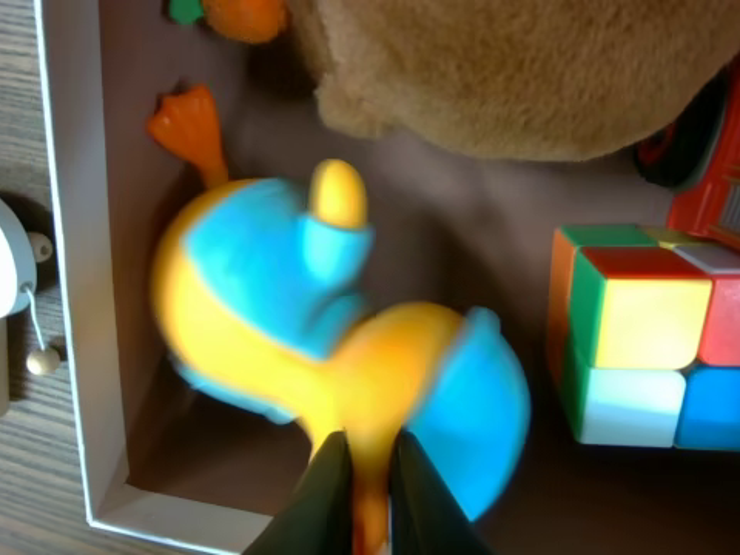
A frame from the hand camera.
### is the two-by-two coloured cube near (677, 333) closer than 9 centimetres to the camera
No.

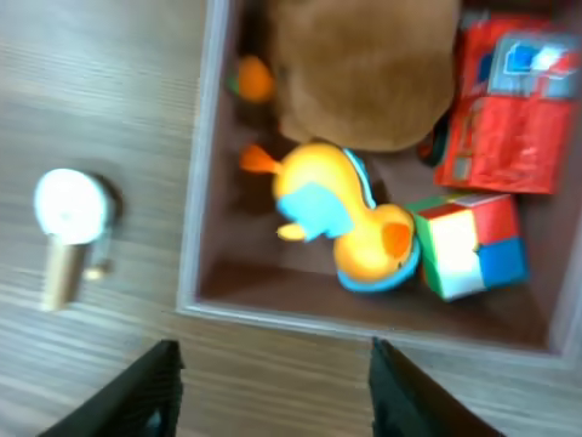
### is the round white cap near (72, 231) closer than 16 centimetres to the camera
No.

